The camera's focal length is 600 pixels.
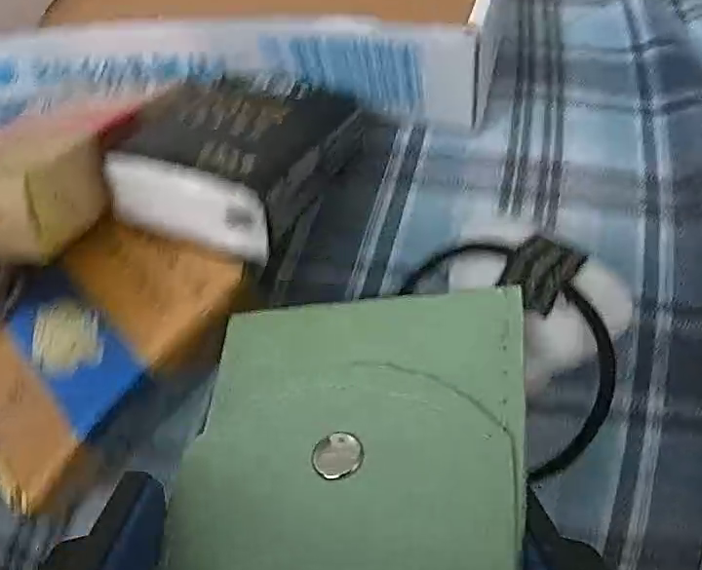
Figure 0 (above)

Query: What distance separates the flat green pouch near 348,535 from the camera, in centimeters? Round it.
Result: 10 cm
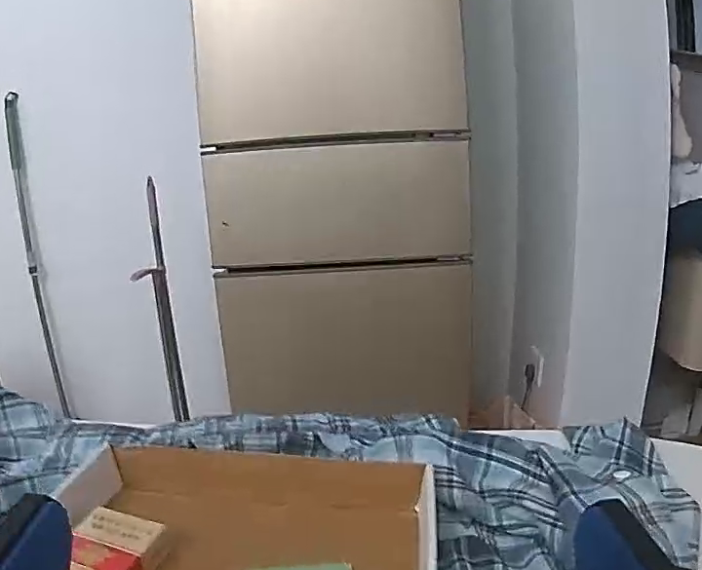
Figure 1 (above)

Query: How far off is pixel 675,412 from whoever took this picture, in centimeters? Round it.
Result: 181 cm
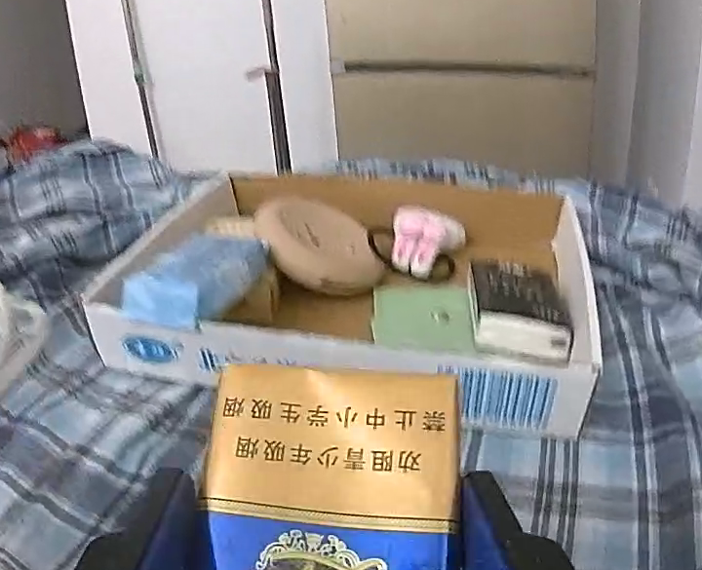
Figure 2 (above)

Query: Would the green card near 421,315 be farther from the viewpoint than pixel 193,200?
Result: no
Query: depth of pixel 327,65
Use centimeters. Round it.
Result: 163 cm
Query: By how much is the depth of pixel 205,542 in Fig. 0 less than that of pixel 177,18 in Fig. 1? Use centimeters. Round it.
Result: 143 cm
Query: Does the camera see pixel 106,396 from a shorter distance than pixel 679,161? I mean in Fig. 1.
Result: no
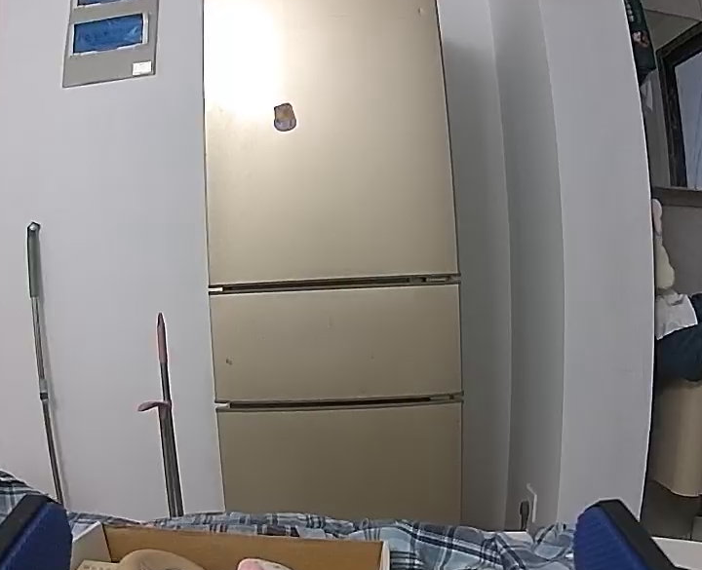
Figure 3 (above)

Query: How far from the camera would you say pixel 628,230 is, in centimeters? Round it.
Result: 131 cm
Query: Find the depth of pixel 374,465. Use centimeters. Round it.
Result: 124 cm
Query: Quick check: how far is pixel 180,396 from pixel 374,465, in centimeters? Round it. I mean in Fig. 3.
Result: 76 cm
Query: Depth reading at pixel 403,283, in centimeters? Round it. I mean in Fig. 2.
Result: 36 cm
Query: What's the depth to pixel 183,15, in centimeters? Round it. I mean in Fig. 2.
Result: 161 cm
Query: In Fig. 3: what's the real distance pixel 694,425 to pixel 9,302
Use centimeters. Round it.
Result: 207 cm
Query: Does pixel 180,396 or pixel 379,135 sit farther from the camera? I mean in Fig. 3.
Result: pixel 180,396
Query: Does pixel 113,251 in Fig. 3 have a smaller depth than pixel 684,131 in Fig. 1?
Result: no
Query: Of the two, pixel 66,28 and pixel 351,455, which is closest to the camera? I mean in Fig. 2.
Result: pixel 351,455
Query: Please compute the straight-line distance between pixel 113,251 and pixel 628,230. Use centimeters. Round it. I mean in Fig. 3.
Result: 146 cm
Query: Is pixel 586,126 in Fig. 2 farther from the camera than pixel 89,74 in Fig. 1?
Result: no
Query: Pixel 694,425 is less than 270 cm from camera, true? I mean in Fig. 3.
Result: yes
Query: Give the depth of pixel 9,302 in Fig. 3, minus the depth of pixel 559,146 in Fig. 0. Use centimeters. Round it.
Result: 158 cm
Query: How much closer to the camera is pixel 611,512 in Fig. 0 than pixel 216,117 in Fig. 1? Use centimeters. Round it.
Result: 100 cm
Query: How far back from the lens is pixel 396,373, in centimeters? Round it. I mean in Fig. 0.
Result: 11 cm
